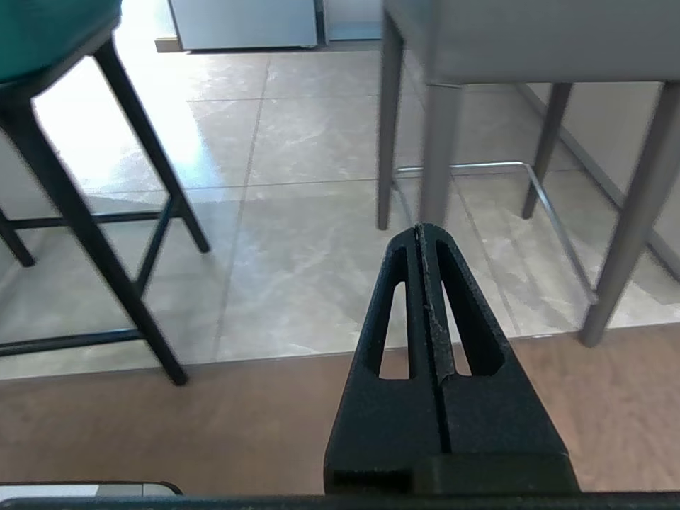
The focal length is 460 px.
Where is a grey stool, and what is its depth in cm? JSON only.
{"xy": [564, 43], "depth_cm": 52.8}
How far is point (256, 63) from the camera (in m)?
2.075
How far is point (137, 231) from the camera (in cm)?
117.9
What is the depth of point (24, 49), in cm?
49.7
